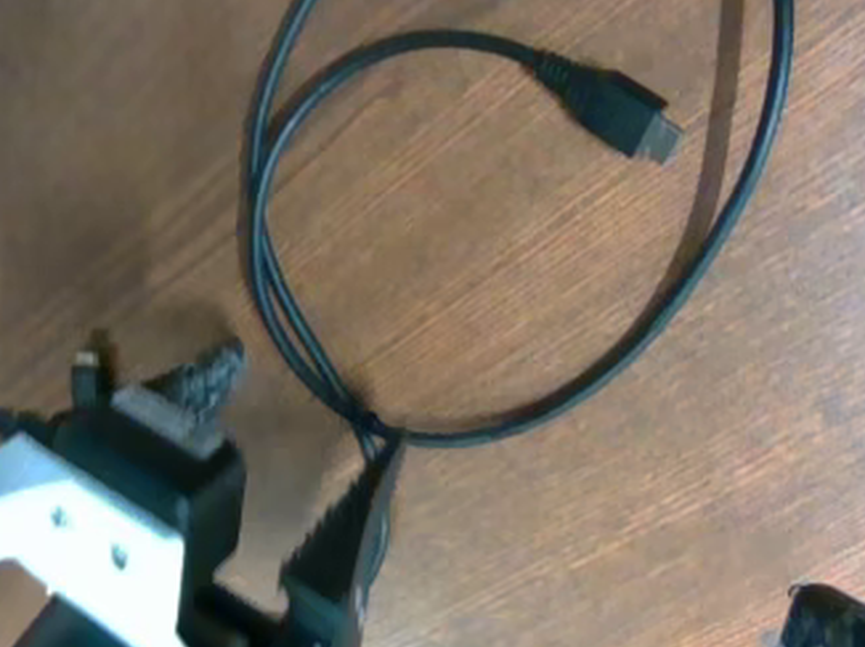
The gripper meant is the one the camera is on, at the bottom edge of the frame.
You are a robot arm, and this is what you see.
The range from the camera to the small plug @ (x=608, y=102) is 28 centimetres.
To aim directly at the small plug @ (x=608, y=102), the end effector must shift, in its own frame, up.
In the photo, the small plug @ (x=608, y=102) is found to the right of the gripper.
